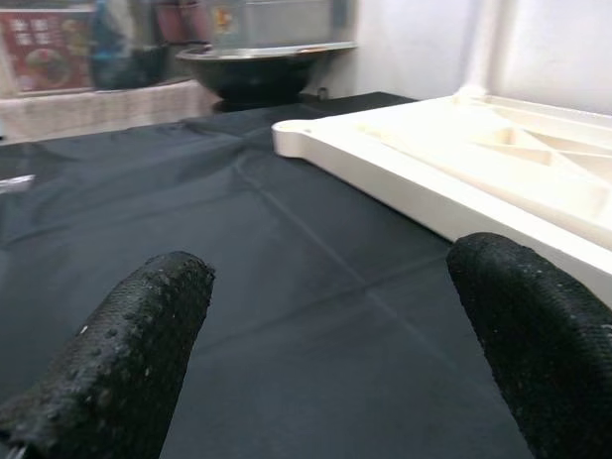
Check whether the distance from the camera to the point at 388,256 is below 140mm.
Nope.

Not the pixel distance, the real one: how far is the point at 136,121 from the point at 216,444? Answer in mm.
Measured in 3D, the distance from the point at 136,121 to the point at 216,444 is 1043mm.

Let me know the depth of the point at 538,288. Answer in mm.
Relative to the camera, the point at 538,288 sits at a depth of 72mm.

